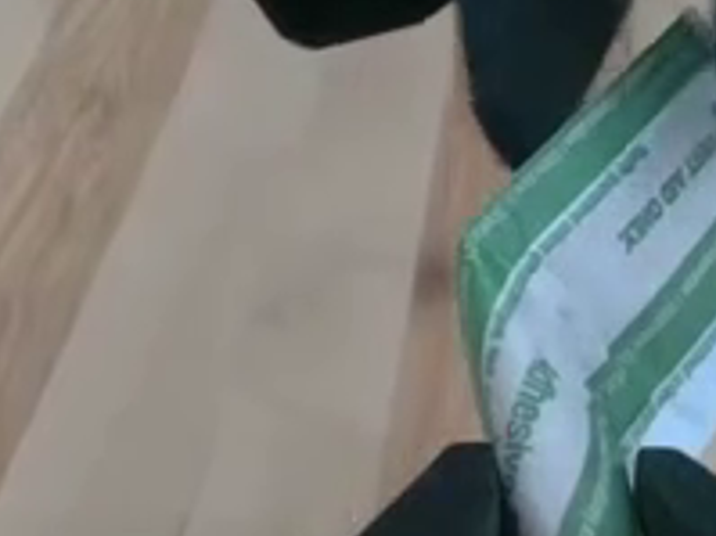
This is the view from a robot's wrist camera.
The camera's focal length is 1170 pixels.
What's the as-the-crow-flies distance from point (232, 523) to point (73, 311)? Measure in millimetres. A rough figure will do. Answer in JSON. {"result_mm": 77}
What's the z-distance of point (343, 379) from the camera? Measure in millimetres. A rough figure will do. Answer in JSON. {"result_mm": 324}
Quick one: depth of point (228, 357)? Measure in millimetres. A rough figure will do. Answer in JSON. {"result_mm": 321}
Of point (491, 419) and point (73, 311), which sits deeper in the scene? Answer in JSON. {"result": "point (73, 311)"}
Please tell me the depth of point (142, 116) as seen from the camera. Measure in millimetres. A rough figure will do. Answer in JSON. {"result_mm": 383}
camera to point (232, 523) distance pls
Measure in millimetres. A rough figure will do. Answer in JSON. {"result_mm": 286}
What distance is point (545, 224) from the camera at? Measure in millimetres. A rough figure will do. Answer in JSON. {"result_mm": 113}
